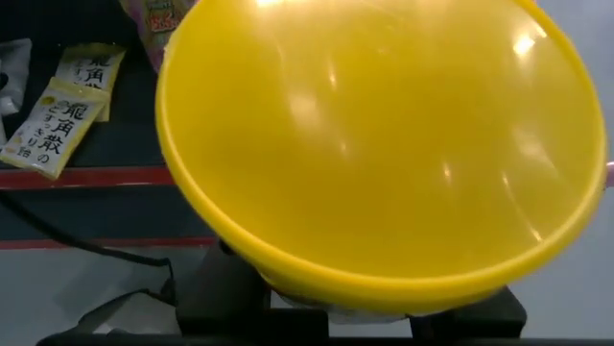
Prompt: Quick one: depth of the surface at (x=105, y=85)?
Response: 64.3 centimetres

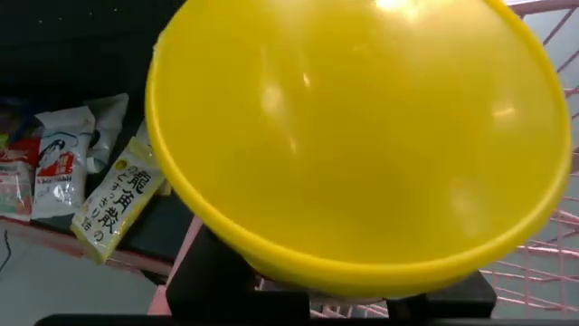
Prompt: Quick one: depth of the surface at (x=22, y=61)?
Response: 61.5 centimetres

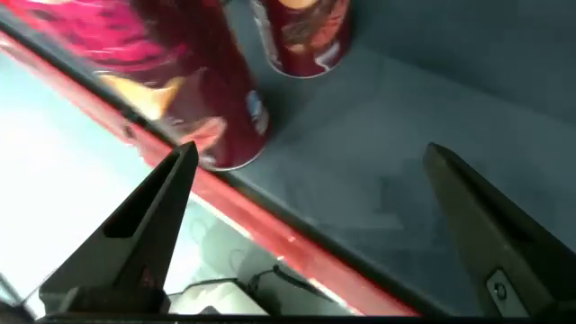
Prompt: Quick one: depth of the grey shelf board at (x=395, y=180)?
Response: 18.8 centimetres

